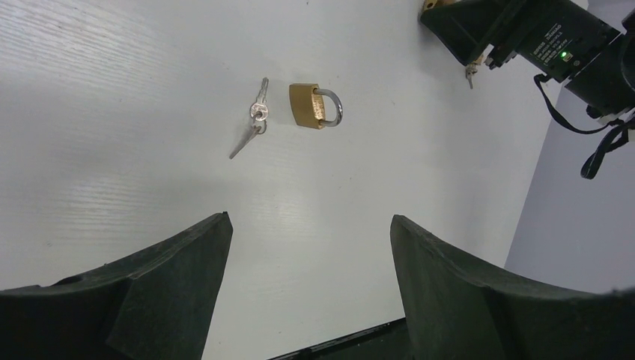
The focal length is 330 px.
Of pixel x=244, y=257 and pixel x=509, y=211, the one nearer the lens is pixel x=244, y=257.
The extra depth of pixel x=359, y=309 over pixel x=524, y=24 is 14.3 centimeters.
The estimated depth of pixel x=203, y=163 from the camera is 24.6 centimeters.
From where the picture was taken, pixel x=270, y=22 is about 25.3 centimeters away.
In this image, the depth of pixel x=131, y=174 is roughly 21.6 centimeters.
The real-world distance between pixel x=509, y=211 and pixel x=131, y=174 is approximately 75.9 centimeters.
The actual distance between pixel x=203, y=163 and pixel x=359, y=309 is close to 29.8 centimeters.
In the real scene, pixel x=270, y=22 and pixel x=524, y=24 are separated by 22.9 centimeters, point to point.
